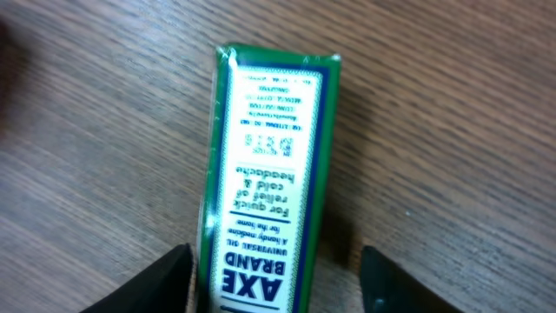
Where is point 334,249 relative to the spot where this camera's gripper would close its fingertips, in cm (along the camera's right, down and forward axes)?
(2.1, -0.2, 0.4)

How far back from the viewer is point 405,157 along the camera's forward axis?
0.09 metres

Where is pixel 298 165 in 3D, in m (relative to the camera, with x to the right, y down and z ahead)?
(0.006, 0.003, 0.072)

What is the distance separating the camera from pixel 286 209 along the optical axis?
72 mm

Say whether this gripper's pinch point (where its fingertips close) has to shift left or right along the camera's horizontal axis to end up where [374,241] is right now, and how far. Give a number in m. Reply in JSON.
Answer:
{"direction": "right", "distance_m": 0.035}

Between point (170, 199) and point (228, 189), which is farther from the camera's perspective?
point (170, 199)

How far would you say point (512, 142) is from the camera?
0.09 metres

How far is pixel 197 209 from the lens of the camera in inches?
4.08

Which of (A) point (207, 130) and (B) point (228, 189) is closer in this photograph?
(B) point (228, 189)

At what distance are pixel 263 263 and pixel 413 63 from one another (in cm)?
7.8

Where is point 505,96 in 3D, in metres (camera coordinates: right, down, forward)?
(0.074, -0.019, 0.090)

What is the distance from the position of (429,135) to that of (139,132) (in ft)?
0.34

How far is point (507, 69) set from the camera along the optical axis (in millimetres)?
89

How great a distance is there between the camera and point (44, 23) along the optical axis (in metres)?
0.11

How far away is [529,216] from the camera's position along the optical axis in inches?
3.59

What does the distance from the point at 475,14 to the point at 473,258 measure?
80 millimetres

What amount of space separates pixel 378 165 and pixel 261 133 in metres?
0.05

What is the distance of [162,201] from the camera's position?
105 mm

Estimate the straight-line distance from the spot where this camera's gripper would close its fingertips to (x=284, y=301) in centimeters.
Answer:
2.2

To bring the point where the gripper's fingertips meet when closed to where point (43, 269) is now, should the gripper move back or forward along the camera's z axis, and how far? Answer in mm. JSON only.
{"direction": "forward", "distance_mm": 18}

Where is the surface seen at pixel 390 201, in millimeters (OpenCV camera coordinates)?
(39, 16, 96)

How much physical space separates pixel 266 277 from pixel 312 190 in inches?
1.01

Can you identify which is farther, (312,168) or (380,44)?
(380,44)

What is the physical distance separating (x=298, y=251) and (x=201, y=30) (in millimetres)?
81

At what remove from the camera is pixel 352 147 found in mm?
96
